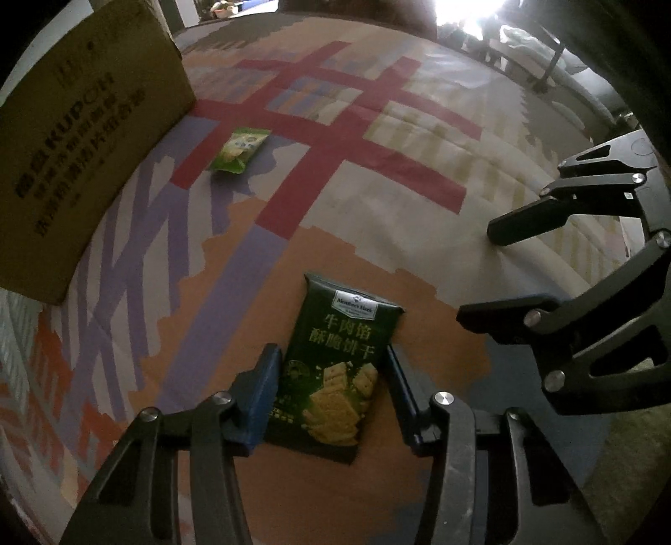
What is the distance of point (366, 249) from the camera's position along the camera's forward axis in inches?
5.47

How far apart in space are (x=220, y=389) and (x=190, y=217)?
10.8cm

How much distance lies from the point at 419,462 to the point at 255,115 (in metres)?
0.265

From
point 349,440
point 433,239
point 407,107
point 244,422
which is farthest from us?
point 407,107

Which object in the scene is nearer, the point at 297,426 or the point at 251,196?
the point at 297,426

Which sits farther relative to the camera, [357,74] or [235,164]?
[357,74]

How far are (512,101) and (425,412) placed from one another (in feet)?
1.104

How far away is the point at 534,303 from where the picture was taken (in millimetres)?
74

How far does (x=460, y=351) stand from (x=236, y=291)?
0.413 feet

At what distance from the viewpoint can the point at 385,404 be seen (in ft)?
0.388

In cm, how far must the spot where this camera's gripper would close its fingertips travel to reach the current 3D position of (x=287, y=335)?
2.5

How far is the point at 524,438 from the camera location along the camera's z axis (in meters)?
0.052

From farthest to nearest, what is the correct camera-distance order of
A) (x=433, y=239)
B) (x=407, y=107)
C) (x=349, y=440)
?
(x=407, y=107)
(x=433, y=239)
(x=349, y=440)

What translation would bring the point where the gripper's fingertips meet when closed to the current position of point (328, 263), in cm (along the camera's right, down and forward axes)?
(-0.2, -4.6, 0.6)

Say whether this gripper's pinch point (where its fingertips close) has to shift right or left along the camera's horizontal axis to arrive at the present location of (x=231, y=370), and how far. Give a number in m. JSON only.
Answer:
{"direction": "left", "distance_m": 0.053}

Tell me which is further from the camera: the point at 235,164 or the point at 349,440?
the point at 235,164

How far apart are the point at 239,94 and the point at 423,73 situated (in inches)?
7.42

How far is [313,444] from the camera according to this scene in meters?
0.107

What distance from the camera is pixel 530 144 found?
168 millimetres

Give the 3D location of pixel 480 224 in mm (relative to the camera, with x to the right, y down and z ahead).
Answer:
(96, -39, 144)

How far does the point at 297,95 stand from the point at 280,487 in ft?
0.917

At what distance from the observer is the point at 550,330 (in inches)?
2.44

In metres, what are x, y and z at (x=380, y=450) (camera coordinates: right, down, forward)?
(0.025, 0.086, 0.112)

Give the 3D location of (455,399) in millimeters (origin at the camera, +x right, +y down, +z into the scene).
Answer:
(42, 39, 75)

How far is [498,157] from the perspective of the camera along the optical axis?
16.0cm

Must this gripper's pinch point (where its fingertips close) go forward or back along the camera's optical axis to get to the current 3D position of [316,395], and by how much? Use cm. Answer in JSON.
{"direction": "back", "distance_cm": 2.0}

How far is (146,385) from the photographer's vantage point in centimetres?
11.9
